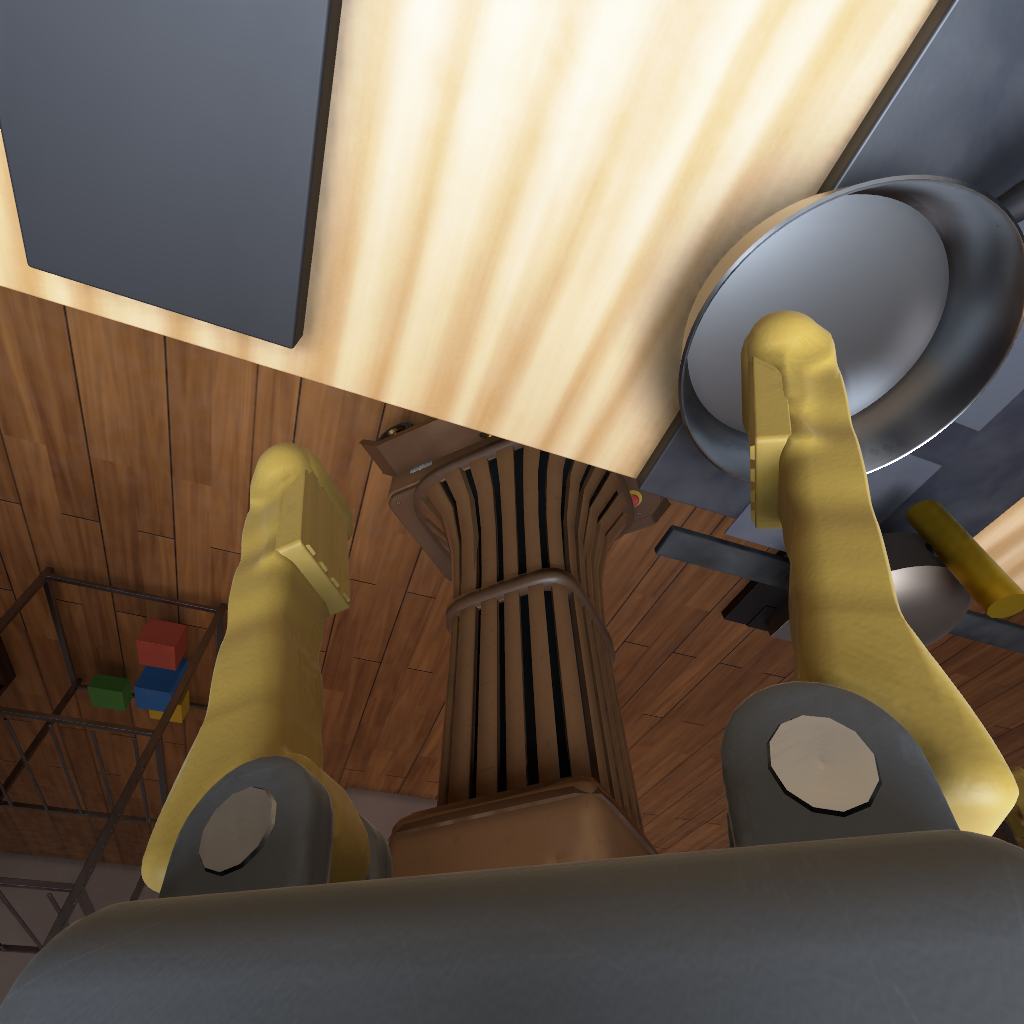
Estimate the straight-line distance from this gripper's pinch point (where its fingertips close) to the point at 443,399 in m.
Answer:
0.25

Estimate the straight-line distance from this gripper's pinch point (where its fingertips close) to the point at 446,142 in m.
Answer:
0.22

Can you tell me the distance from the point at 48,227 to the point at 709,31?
341 millimetres

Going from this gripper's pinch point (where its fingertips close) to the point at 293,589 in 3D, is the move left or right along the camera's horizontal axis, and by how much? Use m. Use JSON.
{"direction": "left", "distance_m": 0.045}

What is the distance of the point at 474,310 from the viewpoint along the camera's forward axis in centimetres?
33.3

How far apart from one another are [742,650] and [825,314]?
5.551 feet

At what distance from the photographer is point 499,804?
0.53 metres

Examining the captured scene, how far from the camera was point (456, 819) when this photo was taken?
0.54 meters

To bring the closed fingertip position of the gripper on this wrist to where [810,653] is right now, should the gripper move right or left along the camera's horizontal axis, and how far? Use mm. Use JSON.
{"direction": "right", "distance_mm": 32}

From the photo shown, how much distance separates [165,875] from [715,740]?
2.46 metres

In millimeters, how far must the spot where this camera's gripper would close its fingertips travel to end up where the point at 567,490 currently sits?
825

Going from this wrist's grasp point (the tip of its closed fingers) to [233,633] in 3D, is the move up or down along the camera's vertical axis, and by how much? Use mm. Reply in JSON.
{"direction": "down", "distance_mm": 41}

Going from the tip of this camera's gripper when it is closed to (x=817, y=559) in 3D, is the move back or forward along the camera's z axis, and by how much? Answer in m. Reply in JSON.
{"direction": "back", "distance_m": 0.063}

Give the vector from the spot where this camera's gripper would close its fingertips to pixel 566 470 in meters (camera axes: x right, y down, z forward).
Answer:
(0.097, -0.056, 0.857)

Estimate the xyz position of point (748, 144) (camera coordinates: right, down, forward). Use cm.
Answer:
(12.1, -18.8, 27.9)

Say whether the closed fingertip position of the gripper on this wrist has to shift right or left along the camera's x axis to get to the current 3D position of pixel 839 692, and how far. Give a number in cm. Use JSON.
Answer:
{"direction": "right", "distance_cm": 3.1}

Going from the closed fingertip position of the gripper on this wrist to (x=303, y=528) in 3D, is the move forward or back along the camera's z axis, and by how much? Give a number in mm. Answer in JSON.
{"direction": "back", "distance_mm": 23}

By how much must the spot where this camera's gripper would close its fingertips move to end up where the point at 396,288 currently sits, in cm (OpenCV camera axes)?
(-7.2, -11.3, 19.0)

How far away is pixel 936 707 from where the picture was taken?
5.4 centimetres

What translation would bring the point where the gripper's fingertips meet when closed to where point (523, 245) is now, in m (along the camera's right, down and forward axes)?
(0.004, -0.131, 0.175)
